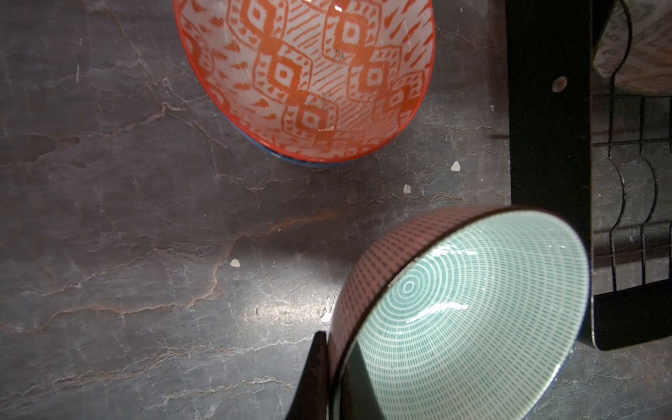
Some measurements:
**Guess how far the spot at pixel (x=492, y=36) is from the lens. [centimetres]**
20.3 cm

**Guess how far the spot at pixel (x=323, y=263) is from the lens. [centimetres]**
18.3 cm

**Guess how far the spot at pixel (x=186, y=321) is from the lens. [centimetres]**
16.7 cm

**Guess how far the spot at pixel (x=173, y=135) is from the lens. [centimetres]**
16.0 cm

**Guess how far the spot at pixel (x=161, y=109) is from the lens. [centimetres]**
15.8 cm

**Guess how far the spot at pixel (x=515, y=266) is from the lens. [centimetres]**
10.8 cm

